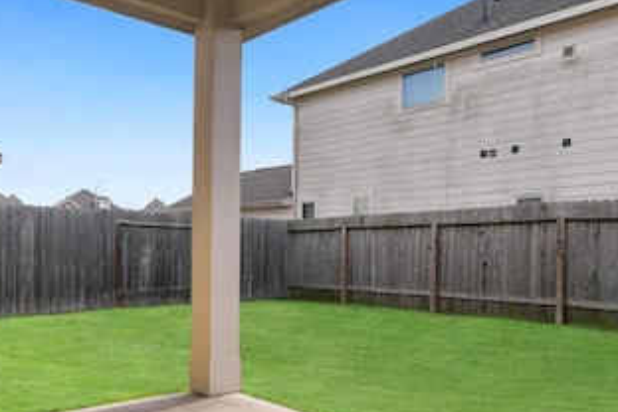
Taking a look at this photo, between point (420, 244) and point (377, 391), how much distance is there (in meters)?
5.33

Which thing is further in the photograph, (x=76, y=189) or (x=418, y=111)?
(x=76, y=189)

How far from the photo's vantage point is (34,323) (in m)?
7.34

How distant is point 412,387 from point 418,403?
0.48 metres

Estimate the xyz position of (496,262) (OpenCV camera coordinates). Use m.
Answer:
(2.68, 0.85, 8.61)

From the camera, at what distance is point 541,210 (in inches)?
325

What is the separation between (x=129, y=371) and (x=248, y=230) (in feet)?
20.1

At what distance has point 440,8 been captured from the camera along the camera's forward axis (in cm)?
1395

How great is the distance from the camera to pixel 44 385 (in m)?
4.26

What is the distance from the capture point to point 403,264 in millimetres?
9718

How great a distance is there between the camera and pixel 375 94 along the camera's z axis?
43.0ft

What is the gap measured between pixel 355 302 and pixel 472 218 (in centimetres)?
265

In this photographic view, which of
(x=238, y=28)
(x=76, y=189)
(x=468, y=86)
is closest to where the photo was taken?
(x=238, y=28)

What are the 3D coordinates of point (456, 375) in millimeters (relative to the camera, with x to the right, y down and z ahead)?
(1260, 1486, 5031)

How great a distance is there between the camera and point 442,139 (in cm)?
1187

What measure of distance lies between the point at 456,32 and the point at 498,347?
785cm

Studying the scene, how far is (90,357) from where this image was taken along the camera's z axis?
212 inches

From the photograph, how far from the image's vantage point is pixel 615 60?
9895mm

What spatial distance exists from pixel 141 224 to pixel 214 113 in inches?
240

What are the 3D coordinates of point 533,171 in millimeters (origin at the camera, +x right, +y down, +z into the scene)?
(3934, -572, 10685)

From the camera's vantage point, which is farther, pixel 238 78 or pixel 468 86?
pixel 468 86

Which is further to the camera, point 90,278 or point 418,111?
point 418,111

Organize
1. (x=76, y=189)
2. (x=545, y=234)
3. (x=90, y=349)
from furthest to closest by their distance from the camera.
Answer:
(x=76, y=189), (x=545, y=234), (x=90, y=349)
